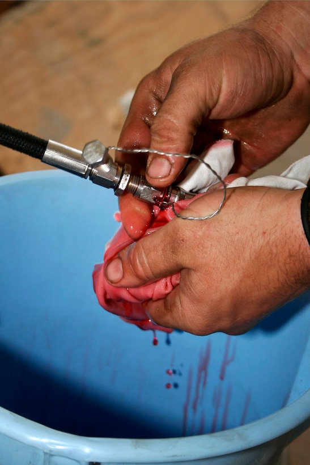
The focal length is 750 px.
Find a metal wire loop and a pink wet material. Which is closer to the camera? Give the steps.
Metal wire loop: at (182, 156), depth ≈ 41.8 cm
Pink wet material: at (134, 295), depth ≈ 47.7 cm
Compare the depths: 41.8 < 47.7
Answer: metal wire loop
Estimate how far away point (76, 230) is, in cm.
54.6
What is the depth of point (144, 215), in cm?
46.3
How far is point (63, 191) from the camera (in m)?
0.524
